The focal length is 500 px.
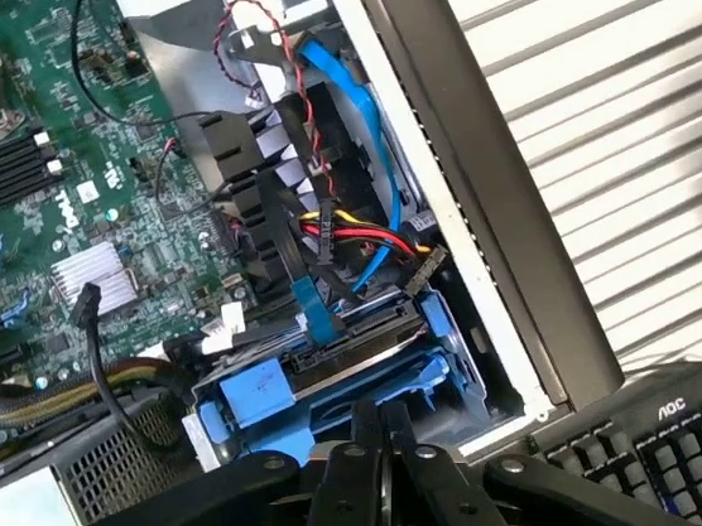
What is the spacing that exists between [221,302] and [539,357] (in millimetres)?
223

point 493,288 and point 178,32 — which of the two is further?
point 178,32

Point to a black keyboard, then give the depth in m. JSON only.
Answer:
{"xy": [658, 457], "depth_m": 0.345}

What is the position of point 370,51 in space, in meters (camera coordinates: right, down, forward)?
(0.008, -0.087, 0.207)

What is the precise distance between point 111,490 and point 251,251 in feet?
0.577

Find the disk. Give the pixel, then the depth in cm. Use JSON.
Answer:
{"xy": [366, 350], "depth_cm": 21.8}

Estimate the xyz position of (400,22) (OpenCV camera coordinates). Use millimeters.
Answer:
(20, -99, 207)

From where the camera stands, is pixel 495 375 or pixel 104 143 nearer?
pixel 495 375

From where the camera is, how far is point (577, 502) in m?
0.089

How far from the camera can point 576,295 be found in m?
0.206

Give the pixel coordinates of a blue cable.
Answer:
(374, 116)

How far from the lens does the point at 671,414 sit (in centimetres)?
36.4

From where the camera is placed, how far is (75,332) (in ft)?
1.113

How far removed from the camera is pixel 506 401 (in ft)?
0.701

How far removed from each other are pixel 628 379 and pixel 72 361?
412mm

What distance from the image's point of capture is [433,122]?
0.206 metres

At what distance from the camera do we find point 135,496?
0.239 metres

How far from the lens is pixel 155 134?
0.351 meters

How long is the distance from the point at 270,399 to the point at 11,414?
5.93 inches
